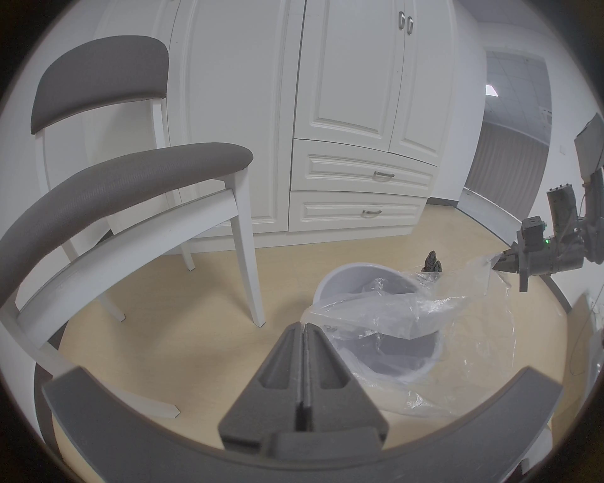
the spot at (x=189, y=195) compared to the spot at (x=339, y=243), nearer	spot at (x=189, y=195)
distance the spot at (x=404, y=186) to the spot at (x=189, y=195) (cm)	91.3
the spot at (x=404, y=186) observed depth (cm)	68.3
